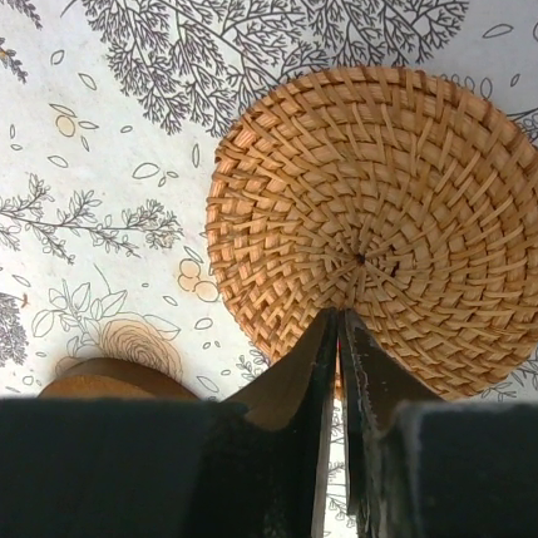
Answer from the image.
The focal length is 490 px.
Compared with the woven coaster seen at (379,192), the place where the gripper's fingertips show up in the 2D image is lower.
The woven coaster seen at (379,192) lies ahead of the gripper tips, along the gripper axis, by 17 mm.
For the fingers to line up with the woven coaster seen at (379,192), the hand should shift 11 mm right.
